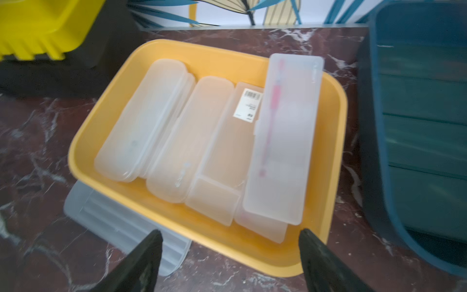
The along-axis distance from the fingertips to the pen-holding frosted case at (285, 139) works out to 5 in.
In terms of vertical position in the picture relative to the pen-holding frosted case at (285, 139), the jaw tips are further down.
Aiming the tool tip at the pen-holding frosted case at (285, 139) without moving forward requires 3 in to the right and 0 in up.
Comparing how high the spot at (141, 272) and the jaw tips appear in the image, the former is lower.
